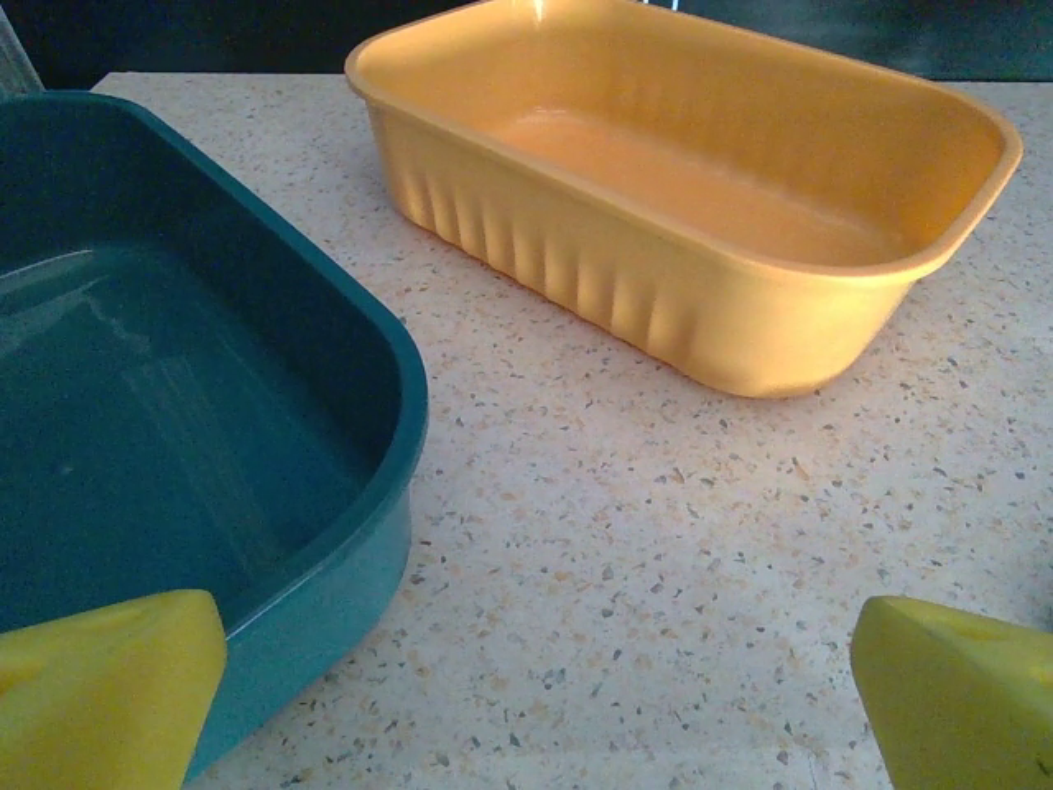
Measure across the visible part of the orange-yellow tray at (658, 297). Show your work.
True size ≈ 20.5 cm
Edges: (368, 108), (938, 268)
Size in pixels = √((938 - 368)² + (268 - 108)²) = 592 px
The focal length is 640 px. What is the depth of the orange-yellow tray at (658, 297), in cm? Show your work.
Distance from the camera = focal length × true size / size in pixels = 640 × 20.5 / 592 = 22.2 cm
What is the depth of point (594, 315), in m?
0.238
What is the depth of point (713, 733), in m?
0.153
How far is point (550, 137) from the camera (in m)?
0.349
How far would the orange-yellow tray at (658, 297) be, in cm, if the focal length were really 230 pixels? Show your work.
Distance from the camera = focal length × true size / size in pixels = 230 × 20.5 / 592 = 8.0 cm
